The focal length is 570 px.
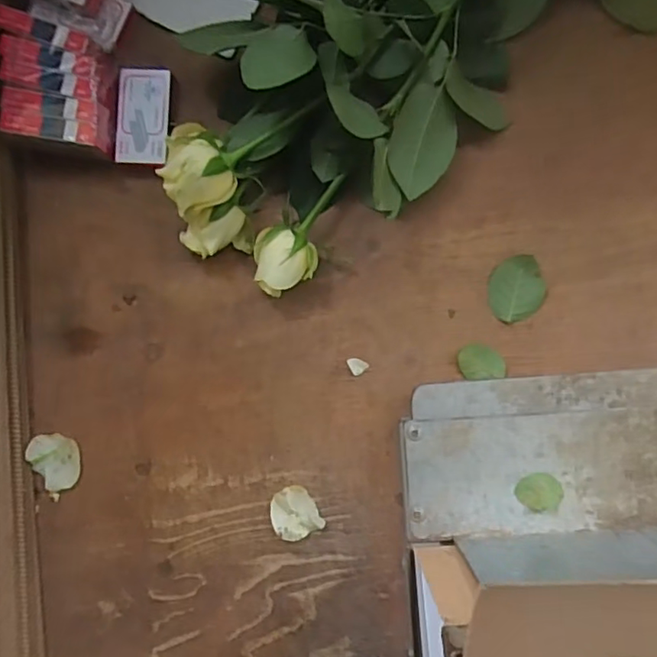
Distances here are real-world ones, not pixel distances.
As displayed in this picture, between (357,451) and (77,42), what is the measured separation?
13.93 inches

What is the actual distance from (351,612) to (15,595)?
23.4 cm

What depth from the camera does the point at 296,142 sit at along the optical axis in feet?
1.30

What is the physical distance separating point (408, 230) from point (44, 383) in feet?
0.96

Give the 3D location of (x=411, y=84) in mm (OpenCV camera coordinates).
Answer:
(56, -165, 387)

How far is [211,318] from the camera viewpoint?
0.43m

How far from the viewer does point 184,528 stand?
41.7 cm

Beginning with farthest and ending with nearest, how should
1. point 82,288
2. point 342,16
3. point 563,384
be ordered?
point 82,288
point 563,384
point 342,16

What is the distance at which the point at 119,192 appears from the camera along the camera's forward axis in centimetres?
43.0

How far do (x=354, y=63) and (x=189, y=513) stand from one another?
0.34 m

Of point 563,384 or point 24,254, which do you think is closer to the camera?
point 563,384

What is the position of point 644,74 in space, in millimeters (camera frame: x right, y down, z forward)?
(231, -186, 418)

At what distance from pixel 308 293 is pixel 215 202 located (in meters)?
0.09

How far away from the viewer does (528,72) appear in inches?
16.57

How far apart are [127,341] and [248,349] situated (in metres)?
0.09

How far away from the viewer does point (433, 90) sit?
38.2 cm

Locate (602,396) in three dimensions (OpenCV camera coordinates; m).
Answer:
(0.187, 0.046, 0.390)

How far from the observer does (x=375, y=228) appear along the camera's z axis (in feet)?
1.38

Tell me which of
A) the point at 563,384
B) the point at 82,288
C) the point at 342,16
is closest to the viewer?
the point at 342,16

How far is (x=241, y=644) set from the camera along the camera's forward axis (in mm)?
409

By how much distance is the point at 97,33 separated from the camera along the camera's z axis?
42.2 centimetres

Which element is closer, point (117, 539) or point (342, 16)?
point (342, 16)

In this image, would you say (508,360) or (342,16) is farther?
(508,360)
